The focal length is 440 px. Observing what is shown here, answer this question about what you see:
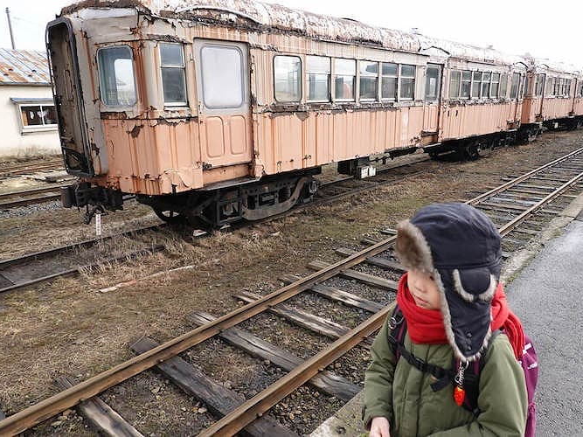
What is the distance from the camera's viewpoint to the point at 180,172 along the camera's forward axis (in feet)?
19.8

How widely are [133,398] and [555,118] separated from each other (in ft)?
80.2

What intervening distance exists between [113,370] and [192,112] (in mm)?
3710

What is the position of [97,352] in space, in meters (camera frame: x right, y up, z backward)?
(-1.78, -1.23, -4.02)

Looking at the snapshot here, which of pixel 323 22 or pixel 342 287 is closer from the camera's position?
pixel 342 287

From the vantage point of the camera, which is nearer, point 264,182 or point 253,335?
point 253,335

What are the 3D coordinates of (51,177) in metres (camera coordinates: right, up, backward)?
(-6.99, 1.18, -12.74)

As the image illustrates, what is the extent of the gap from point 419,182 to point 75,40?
875 centimetres

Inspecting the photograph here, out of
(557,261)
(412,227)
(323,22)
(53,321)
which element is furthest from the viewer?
(323,22)

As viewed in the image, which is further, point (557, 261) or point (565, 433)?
point (557, 261)

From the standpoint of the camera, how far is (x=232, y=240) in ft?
23.2

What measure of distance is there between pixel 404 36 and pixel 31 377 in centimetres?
958

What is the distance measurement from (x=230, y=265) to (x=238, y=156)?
1738 mm

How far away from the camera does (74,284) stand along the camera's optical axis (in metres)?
5.52

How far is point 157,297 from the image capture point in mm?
5170

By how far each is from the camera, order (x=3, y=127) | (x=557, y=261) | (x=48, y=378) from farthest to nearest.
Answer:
(x=3, y=127) > (x=557, y=261) > (x=48, y=378)

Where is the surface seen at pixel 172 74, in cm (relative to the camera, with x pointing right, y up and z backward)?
(-158, 191, -581)

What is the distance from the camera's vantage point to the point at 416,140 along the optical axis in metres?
11.2

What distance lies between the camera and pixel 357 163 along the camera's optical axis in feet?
32.0

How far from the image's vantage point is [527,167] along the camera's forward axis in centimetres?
1355

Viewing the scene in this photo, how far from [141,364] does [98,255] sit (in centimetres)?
331

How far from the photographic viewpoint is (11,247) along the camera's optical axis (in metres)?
6.94

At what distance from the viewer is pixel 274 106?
7.21 metres
